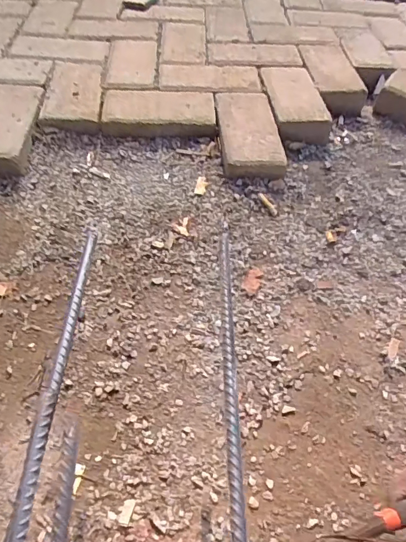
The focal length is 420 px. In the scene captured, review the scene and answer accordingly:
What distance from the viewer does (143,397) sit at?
1.670ft

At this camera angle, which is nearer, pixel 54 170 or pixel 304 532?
pixel 304 532

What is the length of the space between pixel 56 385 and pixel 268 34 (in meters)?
1.00

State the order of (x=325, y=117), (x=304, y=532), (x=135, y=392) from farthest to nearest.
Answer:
(x=325, y=117) → (x=135, y=392) → (x=304, y=532)

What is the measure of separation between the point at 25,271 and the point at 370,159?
66.3cm

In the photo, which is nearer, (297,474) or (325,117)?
(297,474)

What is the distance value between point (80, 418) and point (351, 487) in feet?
1.02

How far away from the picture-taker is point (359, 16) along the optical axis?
3.815 ft

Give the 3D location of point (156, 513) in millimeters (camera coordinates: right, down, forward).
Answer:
(-48, 250, 436)

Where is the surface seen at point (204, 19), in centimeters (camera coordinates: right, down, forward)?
(0.5, -59.9, 100.9)

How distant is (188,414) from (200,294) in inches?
6.75

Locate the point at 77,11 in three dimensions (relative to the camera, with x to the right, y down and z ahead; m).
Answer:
(-0.290, -0.599, 0.981)

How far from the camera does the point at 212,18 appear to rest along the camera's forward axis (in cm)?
101.4

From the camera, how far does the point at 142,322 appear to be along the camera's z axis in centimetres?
57.2

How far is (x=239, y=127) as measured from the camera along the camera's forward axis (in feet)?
2.52

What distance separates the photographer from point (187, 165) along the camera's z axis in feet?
2.49

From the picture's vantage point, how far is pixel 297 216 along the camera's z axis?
0.71 m

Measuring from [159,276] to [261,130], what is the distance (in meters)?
0.35

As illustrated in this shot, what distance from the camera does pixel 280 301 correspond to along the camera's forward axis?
1.966 feet

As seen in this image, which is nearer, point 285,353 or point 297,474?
point 297,474

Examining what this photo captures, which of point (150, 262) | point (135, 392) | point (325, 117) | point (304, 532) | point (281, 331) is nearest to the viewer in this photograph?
point (304, 532)

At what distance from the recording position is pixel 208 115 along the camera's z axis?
78.2cm

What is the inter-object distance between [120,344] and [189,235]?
20.8 cm
